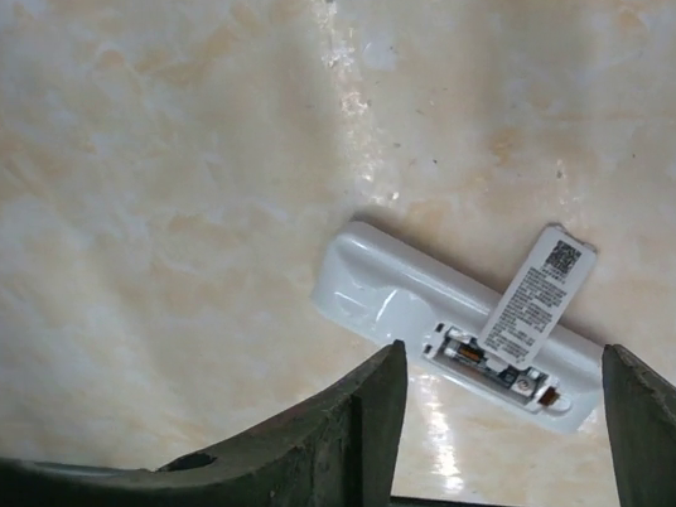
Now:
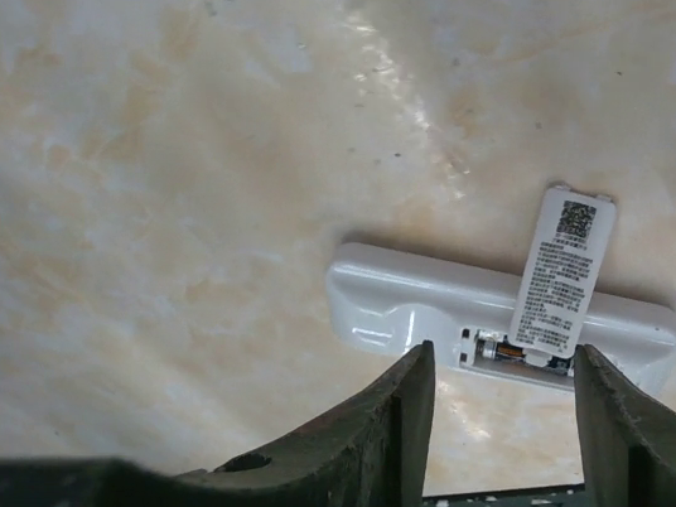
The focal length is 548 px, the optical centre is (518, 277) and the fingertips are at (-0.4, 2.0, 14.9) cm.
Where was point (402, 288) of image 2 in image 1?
[395, 272]
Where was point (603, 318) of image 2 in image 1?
[558, 344]
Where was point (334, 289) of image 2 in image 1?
[335, 255]
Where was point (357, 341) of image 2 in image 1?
[333, 308]
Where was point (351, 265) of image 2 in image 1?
[358, 239]
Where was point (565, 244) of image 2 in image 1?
[548, 274]
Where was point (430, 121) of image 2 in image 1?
[474, 143]
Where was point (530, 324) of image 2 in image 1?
[500, 333]
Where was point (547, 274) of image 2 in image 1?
[527, 295]
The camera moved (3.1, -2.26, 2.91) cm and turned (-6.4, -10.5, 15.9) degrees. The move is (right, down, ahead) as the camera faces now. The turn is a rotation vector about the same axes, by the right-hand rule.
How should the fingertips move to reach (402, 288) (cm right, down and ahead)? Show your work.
Match in image 1: (395, 272)
Lens distortion: small
With the camera's turn undone = (395, 272) rotated by (6.4, 10.5, -15.9) degrees = (491, 232)
Parallax in x = 491 − 402 = 89 px
Pixels from centre = 491 − 518 = -27 px
Depth = (focal length × move right − pixels from centre × move ahead) ÷ parallax = (548 × 3.1 − (-27) × 2.91) ÷ 89 = (1698.8 − (-78.57)) ÷ 89 = 1777.37 ÷ 89 = 20.0 cm
Right of the camera = (x − centre x) × depth ÷ focal length = (402 − 518) × 20.0 ÷ 548 = -4.2 cm
Down from the camera = (y − centre y) × depth ÷ focal length = (288 − 277) × 20.0 ÷ 548 = 0.4 cm
Offset = (right, down, depth) − fingertips = (-4.2, 0.4, 20.0) − (-0.4, 2.0, 14.9) = (-3.8, -1.6, 5.1) cm
Would closing now pinch that exact spot? no
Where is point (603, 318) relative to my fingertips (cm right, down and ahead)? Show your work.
Match in image 1: (558, 344)
Lens distortion: small
With the camera's turn undone = (558, 344) rotated by (6.4, 10.5, -15.9) degrees = (669, 256)
Parallax in x = 669 − 603 = 66 px
Pixels from centre = 669 − 518 = 151 px
Depth = (focal length × move right − pixels from centre × move ahead) ÷ parallax = (548 × 3.1 − 151 × 2.91) ÷ 66 = (1698.8 − 439.41) ÷ 66 = 1259.39 ÷ 66 = 19.1 cm
Right of the camera = (x − centre x) × depth ÷ focal length = (603 − 518) × 19.1 ÷ 548 = 3.0 cm
Down from the camera = (y − centre y) × depth ÷ focal length = (318 − 277) × 19.1 ÷ 548 = 1.4 cm
Offset = (right, down, depth) − fingertips = (3.0, 1.4, 19.1) − (-0.4, 2.0, 14.9) = (3.4, -0.6, 4.2) cm
Would closing now pinch that exact spot? no
